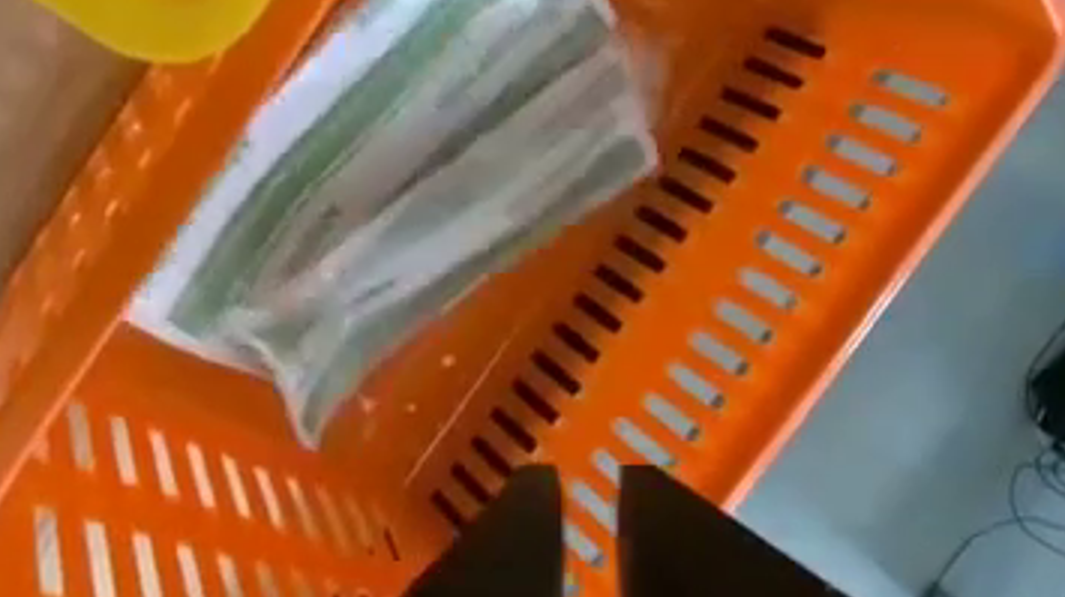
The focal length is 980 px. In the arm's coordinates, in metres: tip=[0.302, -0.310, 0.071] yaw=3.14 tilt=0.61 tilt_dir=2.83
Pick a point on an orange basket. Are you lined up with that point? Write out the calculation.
Orange basket: at (160, 559)
Spot straight below the gripper: (332, 268)
Error right in the picture: about -0.040 m
Error up in the picture: about -0.023 m
Picture right, in the arm's axes = (cos(yaw), sin(yaw)) = (cos(3.14), sin(3.14)) = (-1.000, 0.002)
Picture up, in the arm's axes = (-sin(yaw), cos(yaw)) = (-0.002, -1.000)
Move = error right * picture right + error up * picture up = -0.040 * (-1.000, 0.002) + (-0.023) * (-0.002, -1.000) = (0.040, 0.023) m
Target = tip + move = (0.302, -0.310) + (0.040, 0.023) = (0.342, -0.287) m
Distance to move = sqrt(0.040^2 + 0.023^2) = 0.046 m
Lined up (within 0.02 m)? 0.046 >= 0.02, so no
